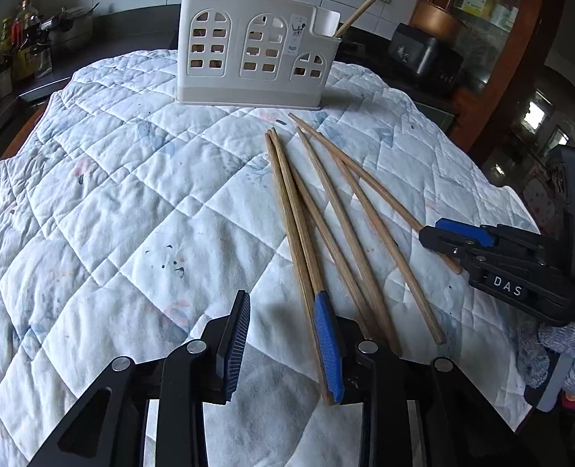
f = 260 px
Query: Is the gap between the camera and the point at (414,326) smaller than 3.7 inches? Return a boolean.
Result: false
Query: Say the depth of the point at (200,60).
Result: 9.0 inches
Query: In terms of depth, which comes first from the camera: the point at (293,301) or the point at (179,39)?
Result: the point at (293,301)
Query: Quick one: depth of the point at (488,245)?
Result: 6.9 inches
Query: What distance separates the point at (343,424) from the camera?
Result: 4.3 inches
